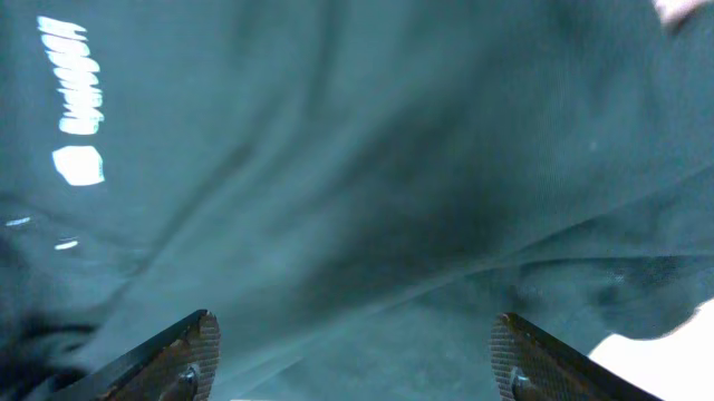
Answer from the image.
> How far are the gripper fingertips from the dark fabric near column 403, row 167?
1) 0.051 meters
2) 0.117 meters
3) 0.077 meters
2) 0.117 meters
